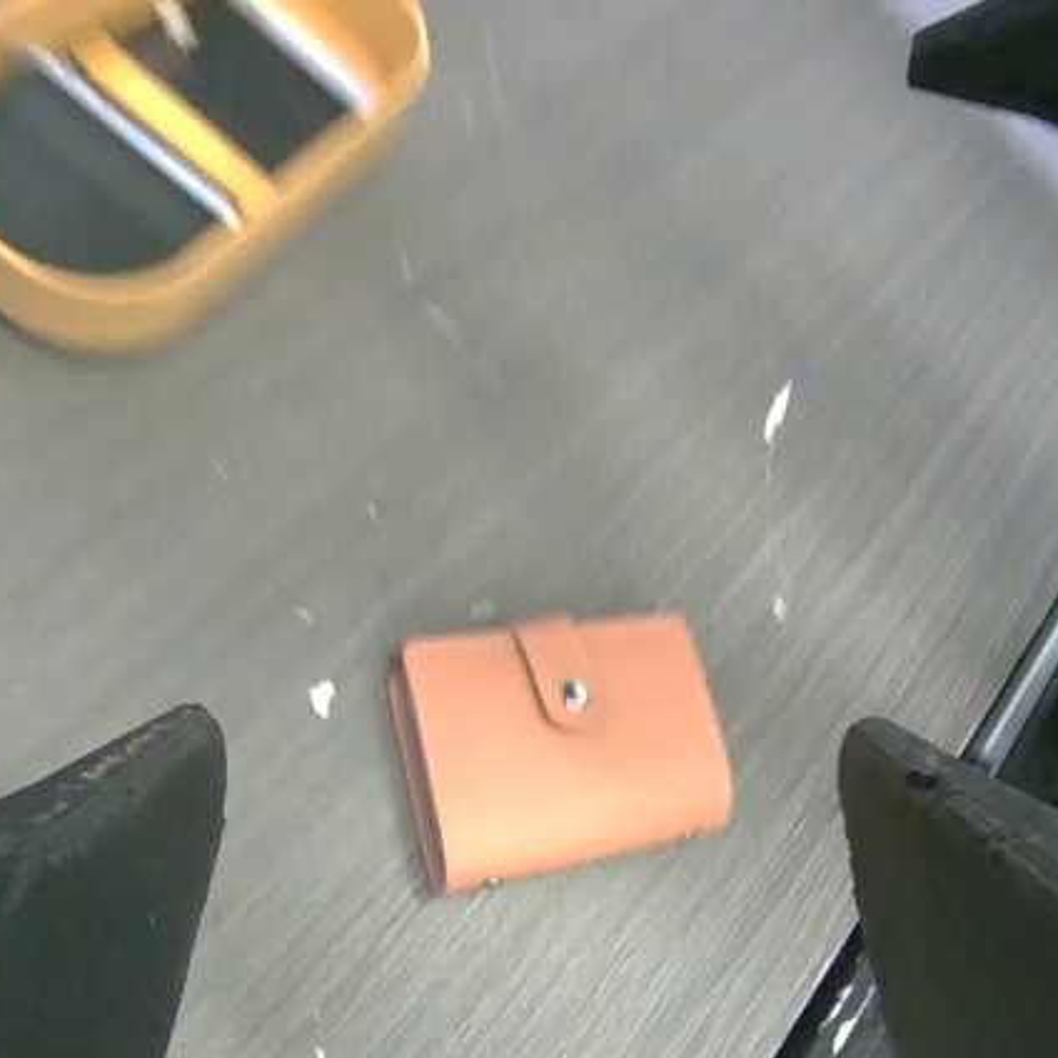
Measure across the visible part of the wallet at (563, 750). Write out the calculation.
True span ≈ 8.0 cm
Endpoints: (534, 620), (588, 861)
Span in the image = sqrt((588 - 534)^2 + (861 - 620)^2) = 247 px
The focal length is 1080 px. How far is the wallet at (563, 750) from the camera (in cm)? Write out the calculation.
Depth = focal length * true span / span in the image = 1080 * 8.0 / 247 = 35.0 cm
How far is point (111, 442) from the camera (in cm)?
34.0
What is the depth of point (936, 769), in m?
0.116
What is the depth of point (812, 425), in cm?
46.4
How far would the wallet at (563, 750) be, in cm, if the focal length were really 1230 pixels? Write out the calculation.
Depth = focal length * true span / span in the image = 1230 * 8.0 / 247 = 39.8 cm
